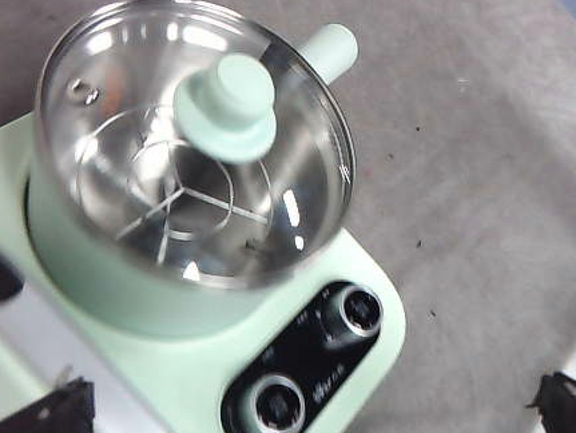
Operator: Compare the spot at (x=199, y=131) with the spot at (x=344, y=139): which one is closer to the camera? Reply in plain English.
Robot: Of the spot at (x=199, y=131) and the spot at (x=344, y=139), nearest the camera position is the spot at (x=199, y=131).
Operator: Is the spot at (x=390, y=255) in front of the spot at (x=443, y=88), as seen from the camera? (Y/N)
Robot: Y
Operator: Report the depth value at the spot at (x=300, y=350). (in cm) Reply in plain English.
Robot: The distance from the camera to the spot at (x=300, y=350) is 36.3 centimetres.
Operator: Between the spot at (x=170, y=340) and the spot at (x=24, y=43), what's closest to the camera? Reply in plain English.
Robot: Depth-wise, of the spot at (x=170, y=340) and the spot at (x=24, y=43), the nearer is the spot at (x=170, y=340).
